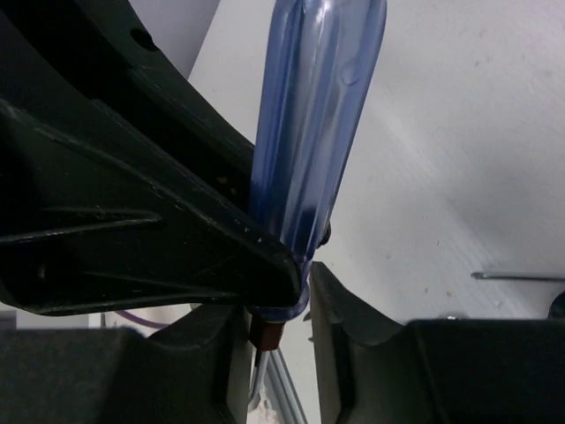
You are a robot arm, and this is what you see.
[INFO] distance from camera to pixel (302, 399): 317 mm.
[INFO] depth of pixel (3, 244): 86 mm.
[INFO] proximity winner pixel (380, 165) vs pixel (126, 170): Pixel (126, 170).
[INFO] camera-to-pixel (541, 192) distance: 182 mm.
